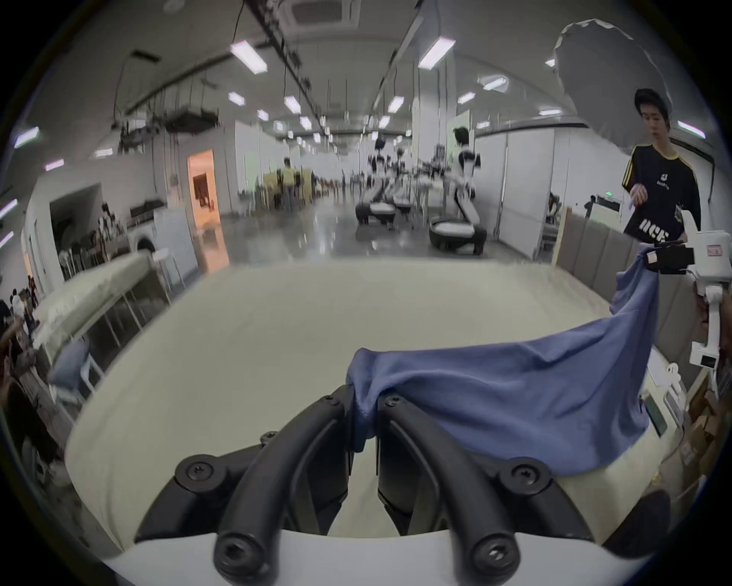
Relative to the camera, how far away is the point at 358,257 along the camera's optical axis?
2.42 m

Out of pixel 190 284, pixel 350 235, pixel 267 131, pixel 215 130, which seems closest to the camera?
pixel 190 284

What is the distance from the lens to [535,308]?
643 millimetres

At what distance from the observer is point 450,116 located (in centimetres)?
427.7

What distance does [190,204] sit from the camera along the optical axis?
5317 millimetres

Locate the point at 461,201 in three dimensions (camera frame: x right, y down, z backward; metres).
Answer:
(1.149, -1.120, -2.306)

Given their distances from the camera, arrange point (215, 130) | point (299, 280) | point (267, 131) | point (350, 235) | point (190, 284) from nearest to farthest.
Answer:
point (299, 280)
point (190, 284)
point (350, 235)
point (215, 130)
point (267, 131)

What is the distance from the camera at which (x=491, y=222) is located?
10.502ft

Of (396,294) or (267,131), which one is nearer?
(396,294)

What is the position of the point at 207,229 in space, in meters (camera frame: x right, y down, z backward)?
(-4.218, -1.711, -4.580)

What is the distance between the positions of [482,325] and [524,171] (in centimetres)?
300.3

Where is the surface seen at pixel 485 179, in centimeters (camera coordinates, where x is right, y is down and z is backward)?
(212.6, -205.1, -314.3)

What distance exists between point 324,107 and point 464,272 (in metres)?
8.23

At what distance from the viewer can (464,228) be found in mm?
2364

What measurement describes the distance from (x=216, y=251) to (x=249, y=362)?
10.882ft

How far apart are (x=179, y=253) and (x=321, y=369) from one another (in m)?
2.54

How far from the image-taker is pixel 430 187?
11.083 ft

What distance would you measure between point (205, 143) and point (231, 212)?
2650 millimetres

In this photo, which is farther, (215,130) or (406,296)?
(215,130)

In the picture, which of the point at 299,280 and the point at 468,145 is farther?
the point at 468,145

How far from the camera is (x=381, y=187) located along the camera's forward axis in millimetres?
3629

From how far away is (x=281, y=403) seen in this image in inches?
14.48

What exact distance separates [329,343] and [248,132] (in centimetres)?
822.6
